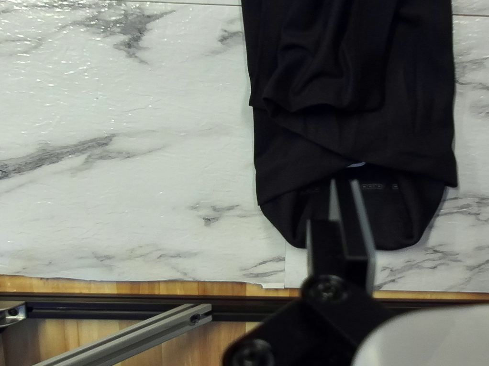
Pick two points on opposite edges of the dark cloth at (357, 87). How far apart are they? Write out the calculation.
Real size ~ 18.6 cm
Endpoints: (251, 92), (453, 84)
Apparent size = sqrt((453 - 251)**2 + (92 - 84)**2) = 202 px
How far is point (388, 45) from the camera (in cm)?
45.0
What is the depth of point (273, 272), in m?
0.522
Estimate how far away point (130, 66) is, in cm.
46.4
